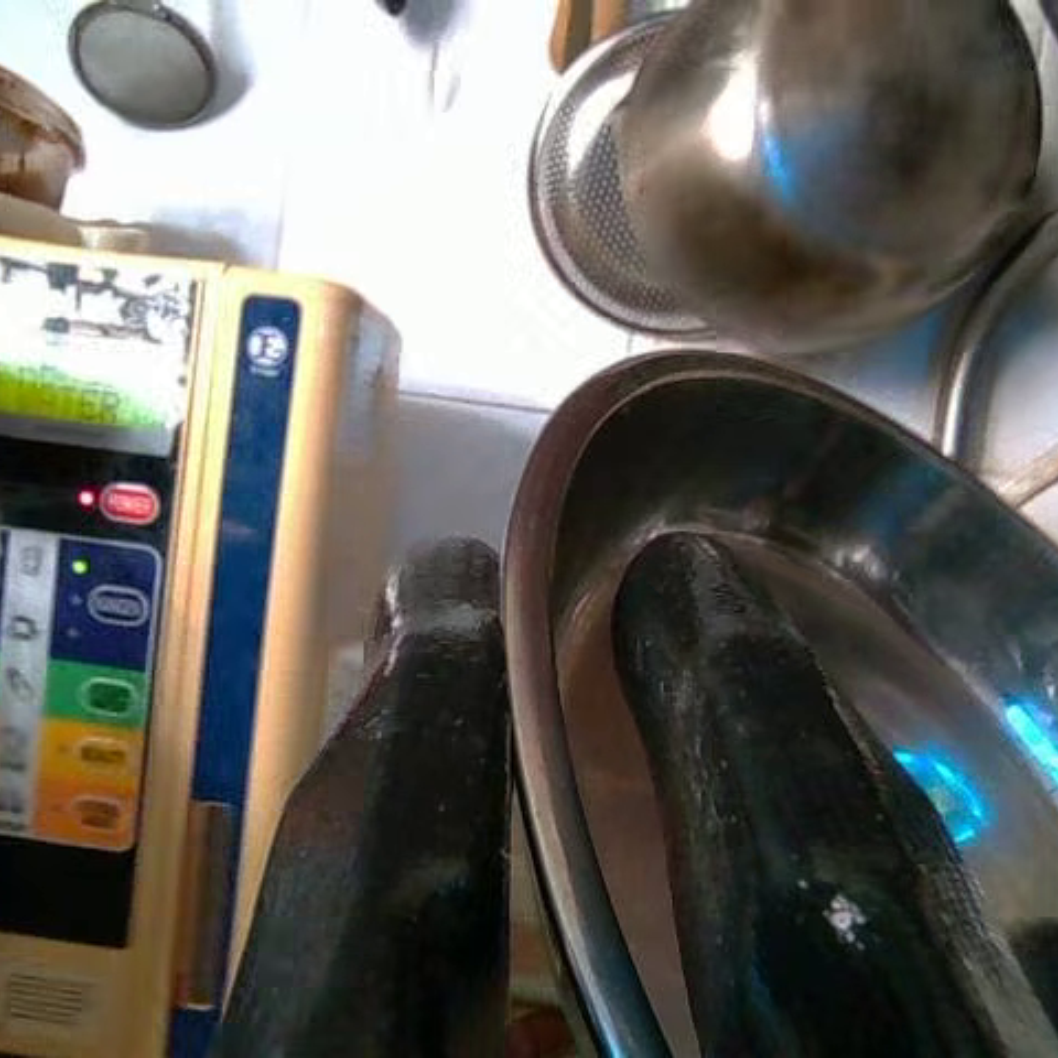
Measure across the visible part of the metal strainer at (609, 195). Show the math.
Actual span ≈ 13.4 cm
Edges: (591, 49), (626, 324)
Span in the image = √((626 - 591)² + (324 - 49)²) = 277 px
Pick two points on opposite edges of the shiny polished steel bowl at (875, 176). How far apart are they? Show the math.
Actual span ≈ 16.7 cm
Edges: (622, 176), (1032, 176)
Span in the image = 1032 - 622 = 410 px
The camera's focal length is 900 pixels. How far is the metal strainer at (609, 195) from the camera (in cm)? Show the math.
Distance = focal length × actual span / span in the image = 900 × 13.4 / 277 = 43.5 cm
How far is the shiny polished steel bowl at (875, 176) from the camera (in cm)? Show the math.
Distance = focal length × actual span / span in the image = 900 × 16.7 / 410 = 36.7 cm
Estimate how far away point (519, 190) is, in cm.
47.7
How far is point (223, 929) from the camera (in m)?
0.295
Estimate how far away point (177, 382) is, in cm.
28.8
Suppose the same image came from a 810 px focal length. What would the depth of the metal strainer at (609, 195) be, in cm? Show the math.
Distance = focal length × actual span / span in the image = 810 × 13.4 / 277 = 39.2 cm
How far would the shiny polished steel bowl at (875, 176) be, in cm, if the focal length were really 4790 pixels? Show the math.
Distance = focal length × actual span / span in the image = 4790 × 16.7 / 410 = 195.1 cm
